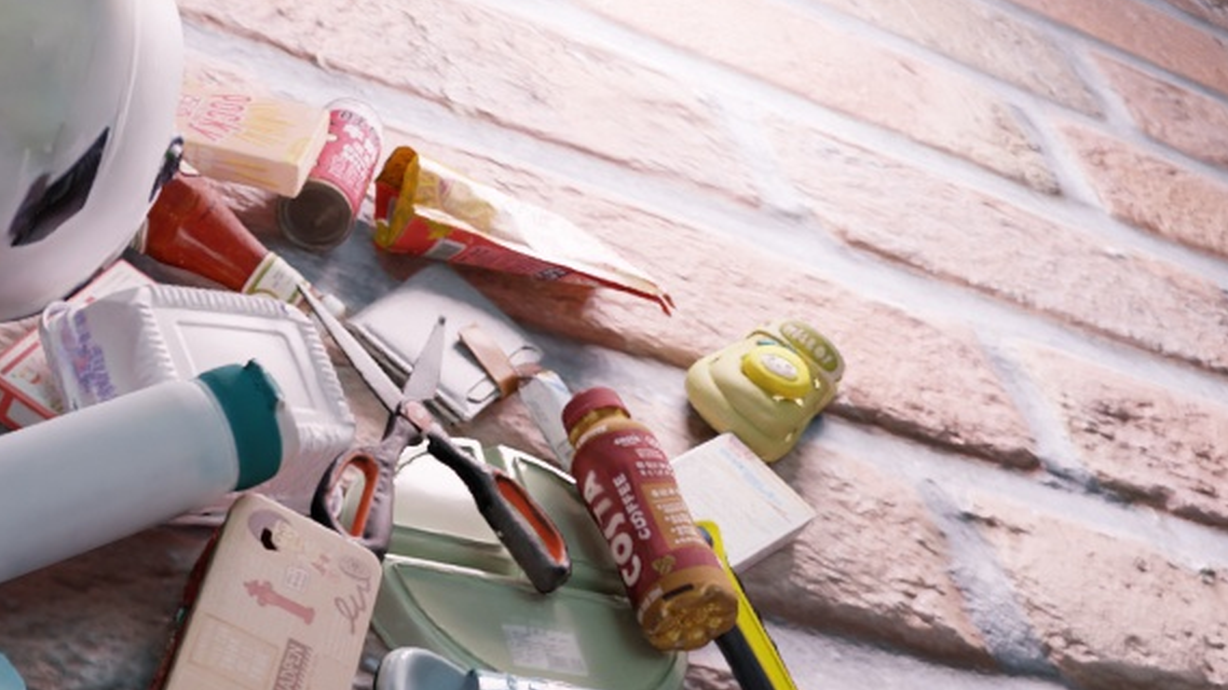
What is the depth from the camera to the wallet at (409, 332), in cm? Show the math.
Edge pixels: (389, 290), (505, 396)
Real size across the view ≈ 10.2 cm
Apparent size = √((505 - 389)² + (396 - 290)²) = 157 px
Focal length ≈ 1980 px
Depth = focal length · real size / apparent size = 1980 · 10.2 / 157 = 128.6 cm
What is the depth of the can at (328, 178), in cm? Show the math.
Edge pixels: (369, 109), (301, 247)
Real size across the view ≈ 10.4 cm
Apparent size = √((369 - 301)² + (247 - 109)²) = 154 px
Depth = focal length · real size / apparent size = 1980 · 10.4 / 154 = 133.7 cm
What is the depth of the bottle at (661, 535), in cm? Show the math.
Edge pixels: (576, 393), (708, 644)
Real size across the view ≈ 16.8 cm
Apparent size = √((708 - 576)² + (644 - 393)²) = 284 px
Depth = focal length · real size / apparent size = 1980 · 16.8 / 284 = 117.1 cm
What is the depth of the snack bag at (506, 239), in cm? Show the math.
Edge pixels: (376, 175), (671, 311)
Real size across the view ≈ 22.6 cm
Apparent size = √((671 - 376)² + (311 - 175)²) = 325 px
Depth = focal length · real size / apparent size = 1980 · 22.6 / 325 = 137.7 cm
